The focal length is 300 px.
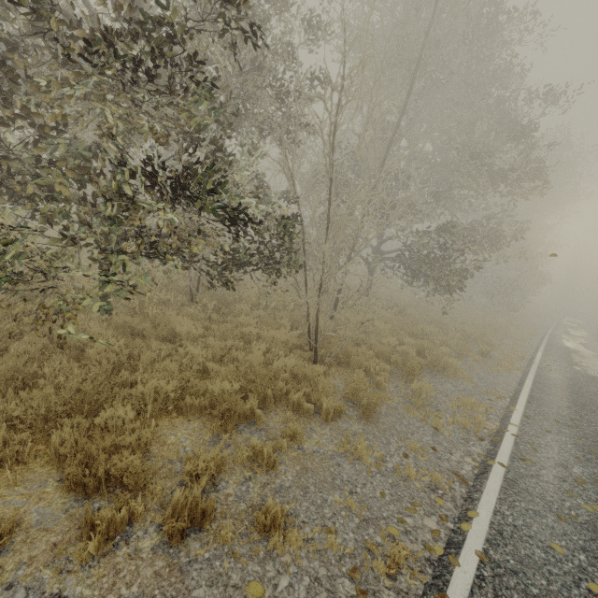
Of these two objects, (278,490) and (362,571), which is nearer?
(362,571)

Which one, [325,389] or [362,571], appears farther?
[325,389]

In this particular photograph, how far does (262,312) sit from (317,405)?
17.1ft

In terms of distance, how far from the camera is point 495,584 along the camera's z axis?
3.13 meters

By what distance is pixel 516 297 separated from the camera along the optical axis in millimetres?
26641

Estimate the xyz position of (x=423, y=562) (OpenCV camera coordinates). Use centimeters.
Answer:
(138, 293, 332)

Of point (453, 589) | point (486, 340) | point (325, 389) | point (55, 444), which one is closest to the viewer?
point (453, 589)

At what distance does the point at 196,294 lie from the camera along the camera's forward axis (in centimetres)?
1003

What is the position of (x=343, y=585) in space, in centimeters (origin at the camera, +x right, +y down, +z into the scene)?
(44, 283, 296)

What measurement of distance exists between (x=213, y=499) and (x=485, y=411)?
281 inches

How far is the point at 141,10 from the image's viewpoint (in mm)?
3227

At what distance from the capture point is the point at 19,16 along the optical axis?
15.6 ft

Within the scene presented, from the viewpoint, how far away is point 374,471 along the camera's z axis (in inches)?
180

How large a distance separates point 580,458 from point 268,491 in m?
6.30

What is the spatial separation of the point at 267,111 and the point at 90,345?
762 cm

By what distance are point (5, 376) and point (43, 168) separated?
3270mm

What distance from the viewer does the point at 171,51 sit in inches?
143

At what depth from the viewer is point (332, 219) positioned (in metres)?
7.91

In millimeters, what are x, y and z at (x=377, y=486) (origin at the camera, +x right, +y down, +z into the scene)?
(1138, 2700, 4309)

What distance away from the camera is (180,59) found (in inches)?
142

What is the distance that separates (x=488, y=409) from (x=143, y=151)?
960 centimetres

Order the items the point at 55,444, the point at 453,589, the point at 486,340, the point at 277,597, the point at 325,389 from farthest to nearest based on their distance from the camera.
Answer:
the point at 486,340 → the point at 325,389 → the point at 55,444 → the point at 453,589 → the point at 277,597

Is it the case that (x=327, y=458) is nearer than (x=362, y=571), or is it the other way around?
(x=362, y=571)
